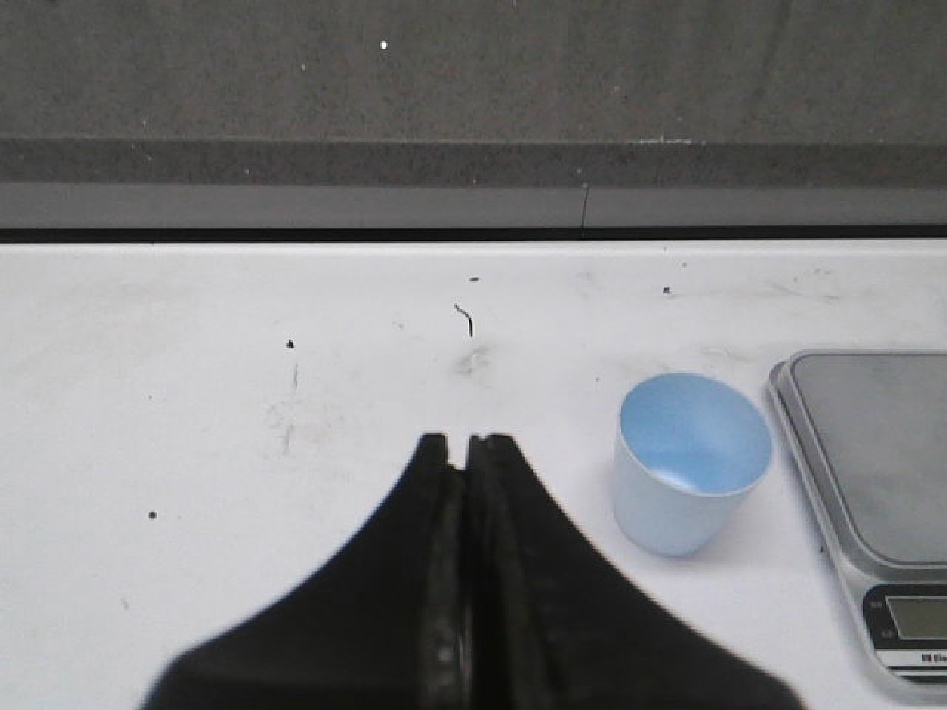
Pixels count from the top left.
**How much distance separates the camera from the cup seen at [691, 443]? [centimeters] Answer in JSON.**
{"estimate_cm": 41.2}

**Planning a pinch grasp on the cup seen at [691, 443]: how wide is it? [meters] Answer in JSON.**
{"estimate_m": 0.071}

